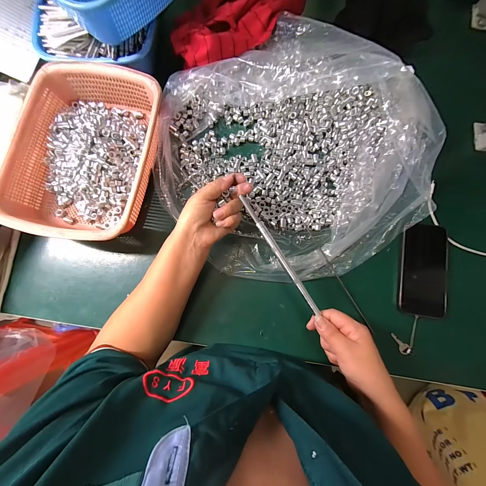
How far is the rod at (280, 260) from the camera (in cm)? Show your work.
Edge pixels: (240, 195), (318, 316)
Physical size ≈ 21.1 cm
Size in pixels = √((318 - 240)² + (316 - 195)²) = 144 px
Focal length ≈ 230 px
Distance from the camera = focal length · physical size / size in pixels = 230 · 21.1 / 144 = 33.7 cm
